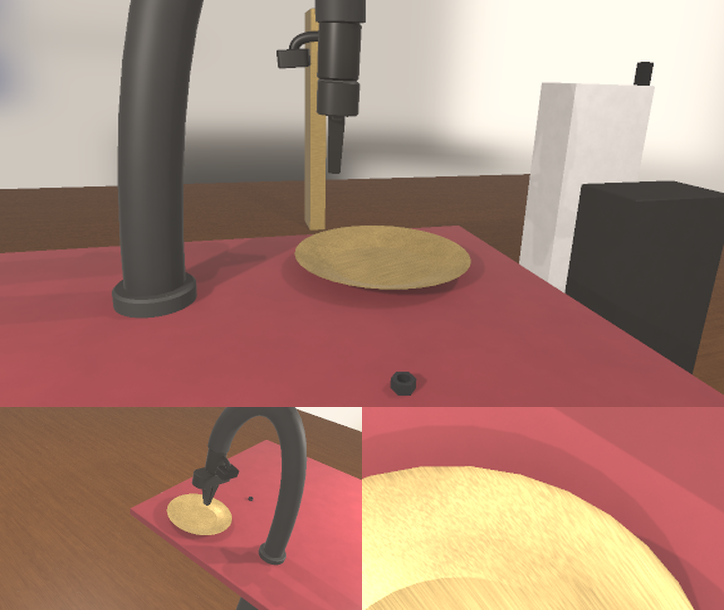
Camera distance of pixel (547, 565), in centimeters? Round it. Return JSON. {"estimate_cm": 26}
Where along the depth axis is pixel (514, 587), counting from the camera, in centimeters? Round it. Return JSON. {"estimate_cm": 27}
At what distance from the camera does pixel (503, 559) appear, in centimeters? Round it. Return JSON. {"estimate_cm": 26}
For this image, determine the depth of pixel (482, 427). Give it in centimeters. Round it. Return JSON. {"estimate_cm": 26}
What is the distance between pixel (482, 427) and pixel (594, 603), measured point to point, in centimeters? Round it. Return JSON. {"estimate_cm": 10}
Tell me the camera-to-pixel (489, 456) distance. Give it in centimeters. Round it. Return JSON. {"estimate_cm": 26}
